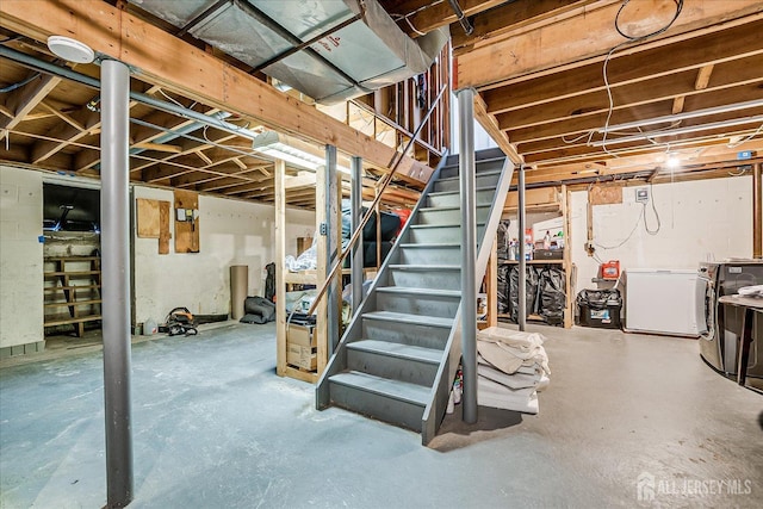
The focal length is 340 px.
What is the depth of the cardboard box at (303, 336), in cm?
351.4
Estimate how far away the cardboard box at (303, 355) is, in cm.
347.3
